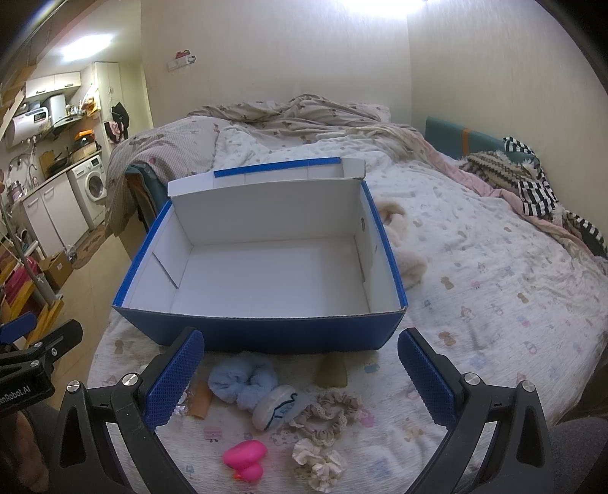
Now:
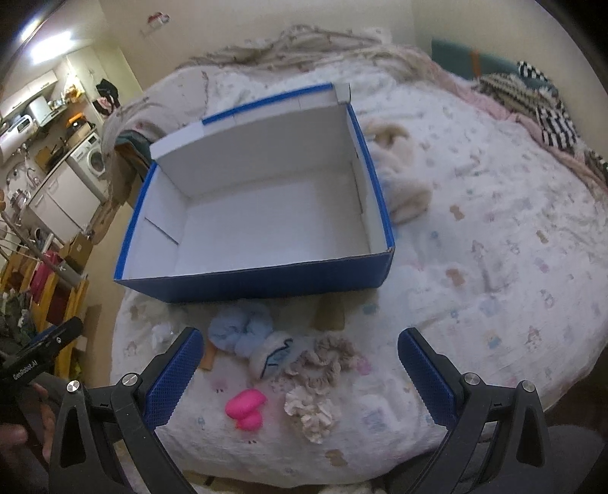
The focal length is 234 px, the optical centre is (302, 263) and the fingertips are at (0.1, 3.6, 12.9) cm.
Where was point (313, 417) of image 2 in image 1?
[324, 465]
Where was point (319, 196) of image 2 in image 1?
[324, 262]
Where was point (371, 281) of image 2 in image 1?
[376, 341]
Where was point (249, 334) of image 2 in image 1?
[254, 386]
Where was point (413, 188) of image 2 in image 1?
[411, 260]
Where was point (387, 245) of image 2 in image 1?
[400, 305]
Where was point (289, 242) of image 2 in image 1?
[294, 301]
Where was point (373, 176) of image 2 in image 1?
[386, 242]
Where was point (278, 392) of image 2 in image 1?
[280, 444]
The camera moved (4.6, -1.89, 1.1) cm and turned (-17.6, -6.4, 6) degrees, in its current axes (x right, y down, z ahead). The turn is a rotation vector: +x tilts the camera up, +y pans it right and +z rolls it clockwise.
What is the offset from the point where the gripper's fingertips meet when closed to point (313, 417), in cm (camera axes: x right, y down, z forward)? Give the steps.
Match in image 1: (324, 465)
Lens distortion: too large to triangulate
Estimated depth: about 18.9 cm
Right of the camera: about 1.1 cm
Down from the camera: about 14.6 cm
Offset = (right, down, depth) - fingertips = (1.1, 14.6, 18.9) - (0.1, 3.6, 12.9) = (1.0, 11.0, 6.0) cm
Is that point where the fingertips would close? no
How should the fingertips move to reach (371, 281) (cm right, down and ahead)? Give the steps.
Match in image 1: (376, 341)
Lens distortion: too large to triangulate
Estimated depth: about 25.6 cm
Right of the camera: about 7.8 cm
Down from the camera: about 2.0 cm
Offset = (right, down, depth) - fingertips = (7.8, 2.0, 25.6) - (0.1, 3.6, 12.9) = (7.7, -1.6, 12.7) cm
Is that point where the fingertips would close? no
